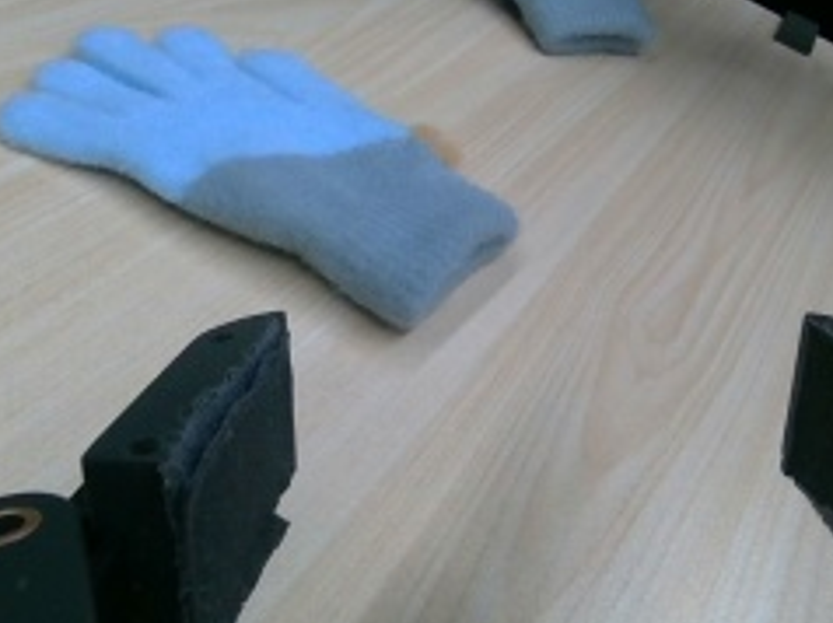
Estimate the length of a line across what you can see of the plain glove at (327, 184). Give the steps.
Real size ≈ 13.2 cm
Edge pixels: (64, 59), (488, 260)
Apparent size = √((488 - 64)² + (260 - 59)²) = 469 px
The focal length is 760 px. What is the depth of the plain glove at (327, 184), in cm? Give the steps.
Depth = focal length × real size / apparent size = 760 × 13.2 / 469 = 21.4 cm
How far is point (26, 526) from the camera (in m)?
0.064
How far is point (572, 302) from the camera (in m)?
0.213
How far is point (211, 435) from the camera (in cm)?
7.3
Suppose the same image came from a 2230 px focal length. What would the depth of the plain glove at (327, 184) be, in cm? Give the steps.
Depth = focal length × real size / apparent size = 2230 × 13.2 / 469 = 62.8 cm
